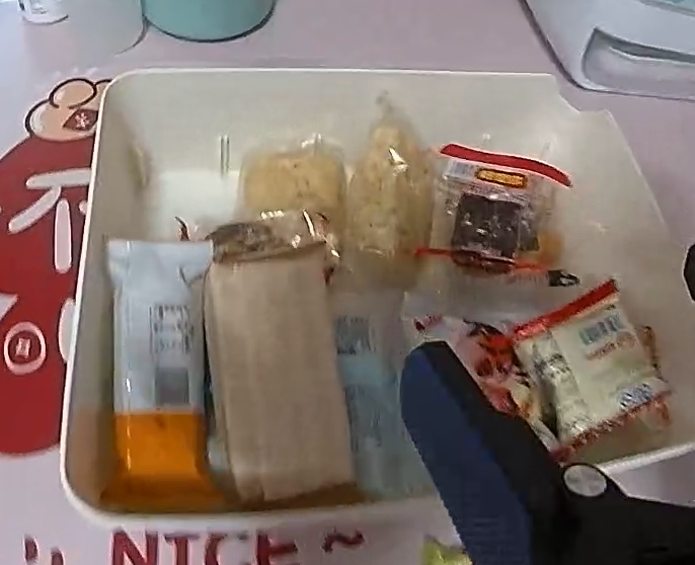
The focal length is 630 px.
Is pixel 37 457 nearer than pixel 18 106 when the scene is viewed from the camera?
Yes

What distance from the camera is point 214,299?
11.13 inches

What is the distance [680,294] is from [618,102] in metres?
0.28

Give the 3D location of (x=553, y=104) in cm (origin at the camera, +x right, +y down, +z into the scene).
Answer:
(14.6, -11.3, 40.0)

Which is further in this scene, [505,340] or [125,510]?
[505,340]

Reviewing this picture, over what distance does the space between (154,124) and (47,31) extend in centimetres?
20.4

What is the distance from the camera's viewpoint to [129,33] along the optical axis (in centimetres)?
44.7

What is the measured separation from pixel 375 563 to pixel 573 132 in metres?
0.29

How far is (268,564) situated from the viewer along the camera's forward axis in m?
0.29

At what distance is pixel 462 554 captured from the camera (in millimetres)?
298

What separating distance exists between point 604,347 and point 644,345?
30mm

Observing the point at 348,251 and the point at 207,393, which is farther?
the point at 348,251

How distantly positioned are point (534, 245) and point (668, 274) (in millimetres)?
85

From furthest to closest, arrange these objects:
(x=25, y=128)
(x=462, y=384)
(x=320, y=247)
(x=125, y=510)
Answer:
(x=25, y=128), (x=320, y=247), (x=125, y=510), (x=462, y=384)

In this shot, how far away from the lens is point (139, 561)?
0.28 metres

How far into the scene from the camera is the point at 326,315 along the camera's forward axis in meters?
0.29

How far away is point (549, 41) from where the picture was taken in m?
0.52

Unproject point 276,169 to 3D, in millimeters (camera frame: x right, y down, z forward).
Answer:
(-43, -68, 373)

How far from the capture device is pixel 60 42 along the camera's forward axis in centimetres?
44.9

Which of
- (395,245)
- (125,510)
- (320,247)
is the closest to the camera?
(125,510)

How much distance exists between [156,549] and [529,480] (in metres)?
0.25

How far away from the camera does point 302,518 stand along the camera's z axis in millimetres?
222

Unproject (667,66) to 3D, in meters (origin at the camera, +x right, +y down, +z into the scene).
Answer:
(0.304, -0.174, 0.493)
